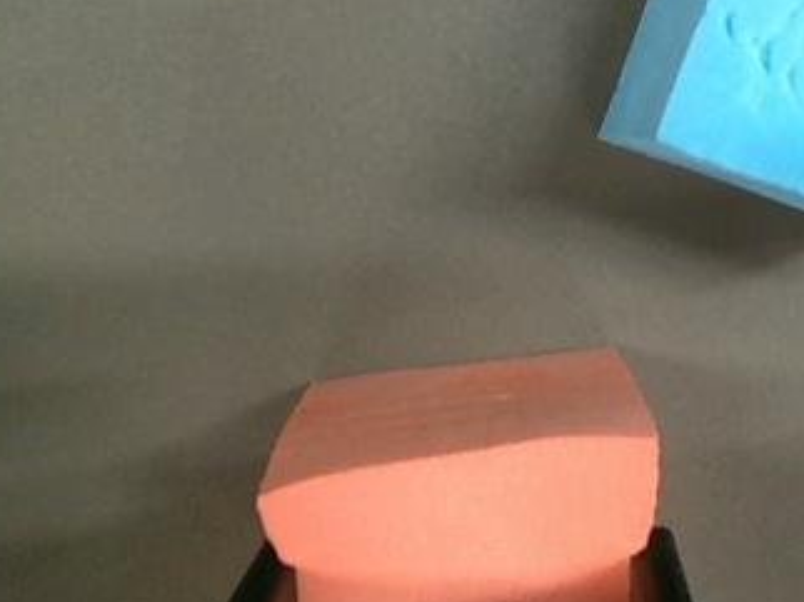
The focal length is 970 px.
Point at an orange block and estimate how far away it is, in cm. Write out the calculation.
Location: (458, 515)
Endpoints: (300, 583), (627, 583)
Size in the image = 627 - 300 = 327 px
Real size ≈ 4.8 cm
Distance from the camera = focal length × real size / size in the image = 970 × 4.8 / 327 = 14.2 cm
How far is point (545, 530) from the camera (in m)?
0.140
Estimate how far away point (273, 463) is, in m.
0.147
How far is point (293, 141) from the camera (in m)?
0.194
